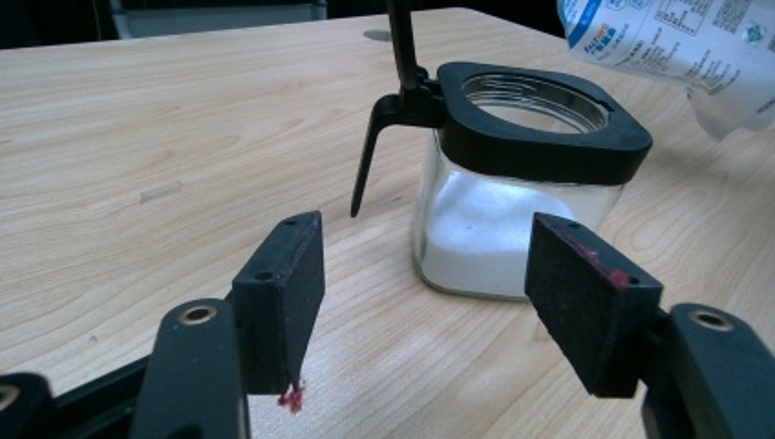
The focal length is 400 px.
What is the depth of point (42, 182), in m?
0.213
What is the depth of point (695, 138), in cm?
34.4
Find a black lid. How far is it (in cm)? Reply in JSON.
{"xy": [499, 149], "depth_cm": 12.7}
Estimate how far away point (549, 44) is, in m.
0.538
